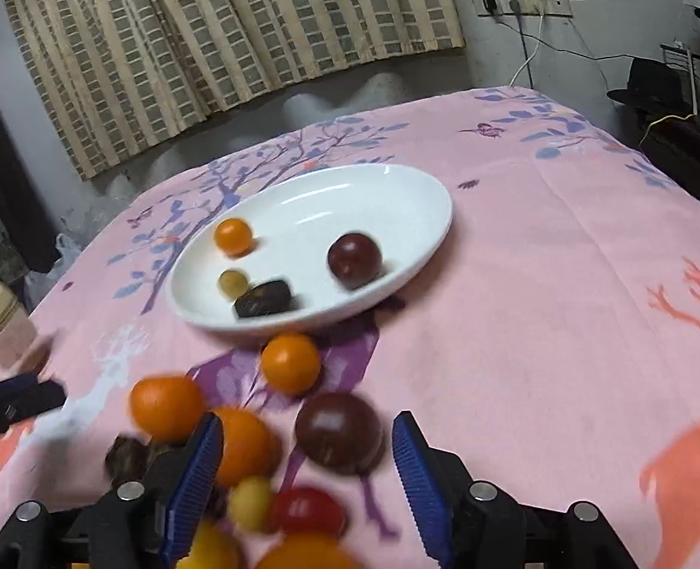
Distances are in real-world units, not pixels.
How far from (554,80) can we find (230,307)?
1.208 m

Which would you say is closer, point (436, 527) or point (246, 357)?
point (436, 527)

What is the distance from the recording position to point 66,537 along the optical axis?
0.049m

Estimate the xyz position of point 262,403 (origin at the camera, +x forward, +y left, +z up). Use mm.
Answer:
(214, 53, -72)

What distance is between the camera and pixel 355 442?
148mm

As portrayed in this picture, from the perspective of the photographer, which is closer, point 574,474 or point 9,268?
point 574,474

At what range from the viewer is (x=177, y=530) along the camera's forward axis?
60 mm

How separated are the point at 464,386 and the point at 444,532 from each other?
12.7 cm

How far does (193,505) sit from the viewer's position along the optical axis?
0.073 m

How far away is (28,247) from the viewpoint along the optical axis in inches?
46.52

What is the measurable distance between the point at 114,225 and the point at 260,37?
0.723 metres

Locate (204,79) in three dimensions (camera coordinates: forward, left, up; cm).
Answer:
(89.9, 39.9, 61.3)

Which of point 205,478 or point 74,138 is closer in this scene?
point 205,478

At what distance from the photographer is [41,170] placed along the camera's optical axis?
1.182m

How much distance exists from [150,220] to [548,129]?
0.648 m

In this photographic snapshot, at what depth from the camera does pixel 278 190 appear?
416 millimetres

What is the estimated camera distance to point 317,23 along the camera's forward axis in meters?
0.861

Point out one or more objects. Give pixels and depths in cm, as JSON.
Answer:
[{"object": "lidded plastic cup", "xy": [1, 325], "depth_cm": 28.1}, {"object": "plum", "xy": [338, 431], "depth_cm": 15.0}, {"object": "red cherry tomato", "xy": [310, 510], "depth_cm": 12.9}, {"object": "white oval plate", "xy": [403, 199], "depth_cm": 34.5}]
